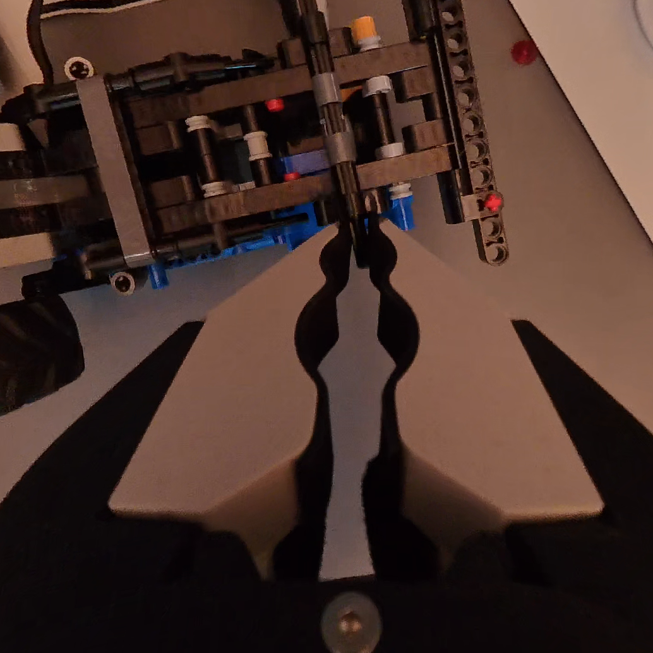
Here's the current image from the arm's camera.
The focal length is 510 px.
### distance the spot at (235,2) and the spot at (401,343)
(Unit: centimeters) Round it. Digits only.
20

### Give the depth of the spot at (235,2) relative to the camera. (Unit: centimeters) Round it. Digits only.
22

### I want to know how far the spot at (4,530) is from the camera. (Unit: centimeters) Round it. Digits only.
7

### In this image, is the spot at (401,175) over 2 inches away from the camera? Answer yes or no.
Yes.

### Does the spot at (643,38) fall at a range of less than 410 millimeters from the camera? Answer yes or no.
Yes.

